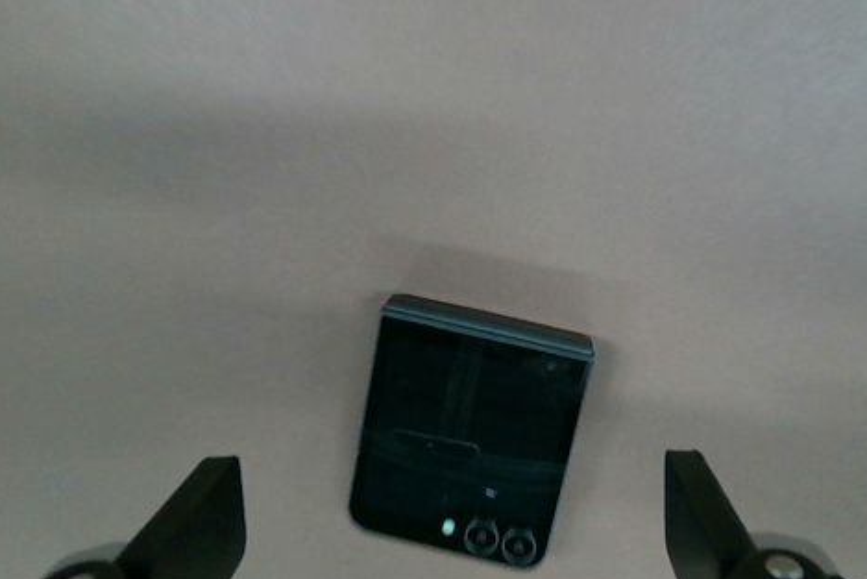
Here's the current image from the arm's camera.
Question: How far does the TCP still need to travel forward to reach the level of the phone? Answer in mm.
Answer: 73 mm

